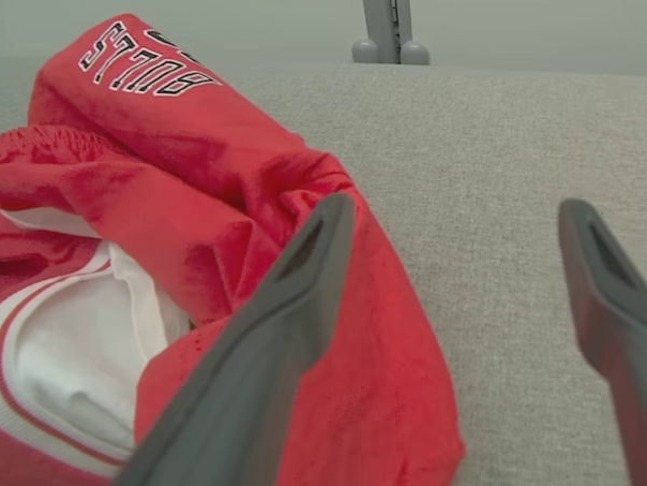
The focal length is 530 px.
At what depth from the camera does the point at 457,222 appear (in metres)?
0.254

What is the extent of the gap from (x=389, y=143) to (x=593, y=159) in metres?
0.122

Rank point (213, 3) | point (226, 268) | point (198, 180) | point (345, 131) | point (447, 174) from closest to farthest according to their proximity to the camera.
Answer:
point (226, 268) < point (198, 180) < point (447, 174) < point (345, 131) < point (213, 3)

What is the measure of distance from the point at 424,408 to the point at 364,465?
23mm

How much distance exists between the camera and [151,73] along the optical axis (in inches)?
8.35

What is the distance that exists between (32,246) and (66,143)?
0.048 m

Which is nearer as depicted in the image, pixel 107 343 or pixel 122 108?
pixel 107 343

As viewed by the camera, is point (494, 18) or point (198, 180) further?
point (494, 18)

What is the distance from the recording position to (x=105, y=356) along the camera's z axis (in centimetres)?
16.9

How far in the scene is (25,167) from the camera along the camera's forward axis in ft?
0.668

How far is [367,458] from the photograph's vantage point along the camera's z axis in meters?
0.150

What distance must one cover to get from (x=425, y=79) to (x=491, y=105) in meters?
0.067

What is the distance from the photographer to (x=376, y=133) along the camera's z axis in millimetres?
322

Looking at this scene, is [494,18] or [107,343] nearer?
[107,343]

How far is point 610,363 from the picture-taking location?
74mm

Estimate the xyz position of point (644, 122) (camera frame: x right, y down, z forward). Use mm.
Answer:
(201, -75, 290)

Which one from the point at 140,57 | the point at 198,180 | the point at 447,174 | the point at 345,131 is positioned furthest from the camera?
the point at 345,131

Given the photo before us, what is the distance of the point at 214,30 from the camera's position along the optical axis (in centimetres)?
77.5

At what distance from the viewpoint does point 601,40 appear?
0.575 m

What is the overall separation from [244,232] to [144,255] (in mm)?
37

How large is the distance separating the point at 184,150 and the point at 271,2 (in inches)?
23.43

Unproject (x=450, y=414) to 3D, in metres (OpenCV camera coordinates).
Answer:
(0.037, 0.051, 0.158)

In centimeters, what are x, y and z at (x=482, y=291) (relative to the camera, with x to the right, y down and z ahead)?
(6.8, 2.2, 22.3)
